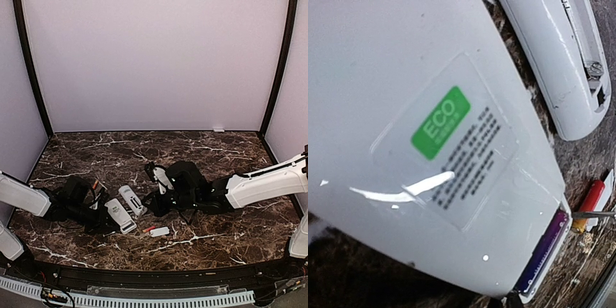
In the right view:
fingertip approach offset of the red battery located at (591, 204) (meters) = 0.07
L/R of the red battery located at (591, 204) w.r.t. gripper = right
